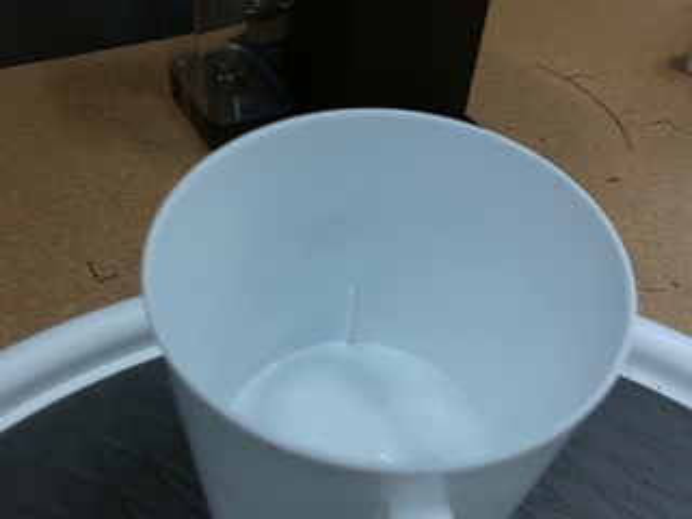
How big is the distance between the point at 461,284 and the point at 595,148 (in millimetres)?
487

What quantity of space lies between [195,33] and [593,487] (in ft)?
1.368

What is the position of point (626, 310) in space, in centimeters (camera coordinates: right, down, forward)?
(3.9, 0.8, 9.8)

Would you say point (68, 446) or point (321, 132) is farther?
point (68, 446)

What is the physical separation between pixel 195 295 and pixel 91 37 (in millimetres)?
606

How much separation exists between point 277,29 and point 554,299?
0.429 m

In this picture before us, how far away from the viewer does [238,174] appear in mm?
114

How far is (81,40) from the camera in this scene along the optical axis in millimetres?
633

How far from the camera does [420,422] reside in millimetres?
150

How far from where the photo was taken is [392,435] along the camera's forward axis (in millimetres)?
147

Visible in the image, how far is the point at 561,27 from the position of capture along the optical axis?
0.746 metres

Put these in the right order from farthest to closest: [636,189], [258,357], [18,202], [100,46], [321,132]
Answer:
[100,46] > [636,189] > [18,202] > [258,357] > [321,132]

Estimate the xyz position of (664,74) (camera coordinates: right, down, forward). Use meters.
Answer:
(0.315, -0.188, 0.682)

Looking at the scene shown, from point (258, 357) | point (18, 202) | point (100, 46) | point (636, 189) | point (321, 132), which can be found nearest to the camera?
point (321, 132)

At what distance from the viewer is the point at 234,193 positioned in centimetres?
11.5

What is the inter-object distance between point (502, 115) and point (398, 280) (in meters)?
0.496

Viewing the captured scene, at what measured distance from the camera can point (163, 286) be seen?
0.329ft

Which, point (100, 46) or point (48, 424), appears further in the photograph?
point (100, 46)

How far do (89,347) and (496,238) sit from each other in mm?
104

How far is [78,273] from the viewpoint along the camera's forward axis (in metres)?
0.433

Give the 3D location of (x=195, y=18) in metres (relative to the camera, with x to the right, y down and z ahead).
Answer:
(-0.112, -0.168, 0.465)

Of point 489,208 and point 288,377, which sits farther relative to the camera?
point 288,377

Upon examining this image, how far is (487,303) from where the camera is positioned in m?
0.136
